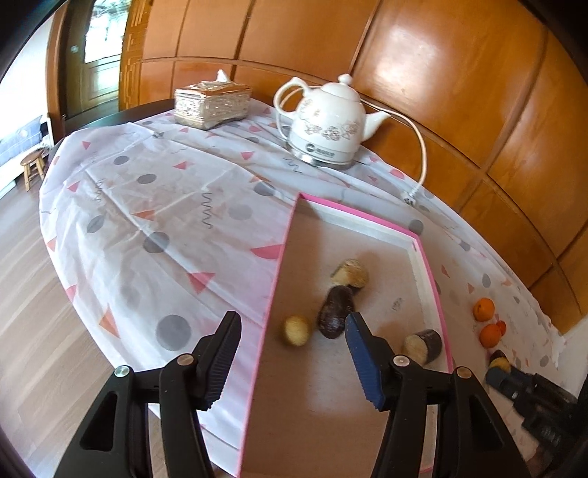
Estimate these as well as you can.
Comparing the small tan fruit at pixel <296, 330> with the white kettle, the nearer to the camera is the small tan fruit.
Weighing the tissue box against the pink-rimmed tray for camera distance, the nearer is the pink-rimmed tray.
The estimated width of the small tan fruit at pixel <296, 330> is 2.3 centimeters.
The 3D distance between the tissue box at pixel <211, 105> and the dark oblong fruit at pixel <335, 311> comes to 48.6 centimeters.
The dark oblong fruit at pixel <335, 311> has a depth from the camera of 16.9 centimeters.
